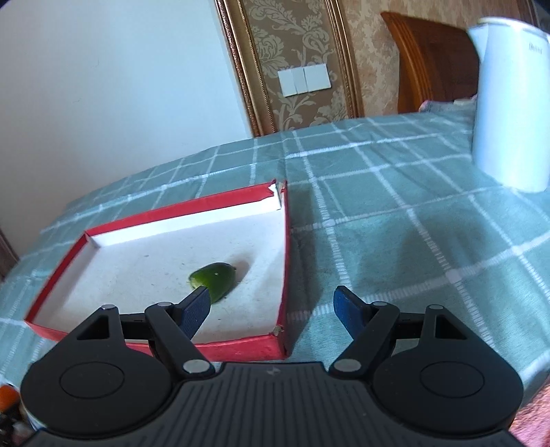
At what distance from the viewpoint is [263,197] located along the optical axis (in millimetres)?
293

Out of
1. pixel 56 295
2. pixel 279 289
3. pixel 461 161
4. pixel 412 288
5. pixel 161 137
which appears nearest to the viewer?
pixel 412 288

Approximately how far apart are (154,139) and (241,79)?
357mm

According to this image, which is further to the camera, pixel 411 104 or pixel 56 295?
pixel 411 104

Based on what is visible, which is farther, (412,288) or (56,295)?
(56,295)

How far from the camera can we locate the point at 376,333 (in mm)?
70

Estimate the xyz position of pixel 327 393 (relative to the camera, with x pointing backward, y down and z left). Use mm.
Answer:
(-47, 36, -12)

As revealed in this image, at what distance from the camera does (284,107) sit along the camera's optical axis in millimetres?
763

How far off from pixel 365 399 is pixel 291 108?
2.777 ft

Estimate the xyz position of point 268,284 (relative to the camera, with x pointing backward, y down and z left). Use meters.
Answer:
(-0.215, 0.046, 0.003)

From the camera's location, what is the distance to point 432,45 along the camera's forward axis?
0.709 meters

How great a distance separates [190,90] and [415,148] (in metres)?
0.702

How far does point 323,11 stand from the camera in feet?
2.015

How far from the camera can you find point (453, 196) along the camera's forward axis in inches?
9.84

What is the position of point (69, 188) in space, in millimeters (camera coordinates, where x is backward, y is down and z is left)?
(-754, -158, 778)

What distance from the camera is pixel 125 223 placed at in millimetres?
322

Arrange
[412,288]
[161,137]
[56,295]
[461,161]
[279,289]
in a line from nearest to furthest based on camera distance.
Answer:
[412,288], [279,289], [56,295], [461,161], [161,137]

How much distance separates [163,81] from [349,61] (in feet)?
2.090

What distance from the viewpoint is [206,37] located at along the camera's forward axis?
25.55 inches

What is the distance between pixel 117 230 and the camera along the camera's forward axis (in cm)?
32.6

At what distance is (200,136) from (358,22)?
744 mm

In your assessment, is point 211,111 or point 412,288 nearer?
point 412,288

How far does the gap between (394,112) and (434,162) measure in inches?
30.49
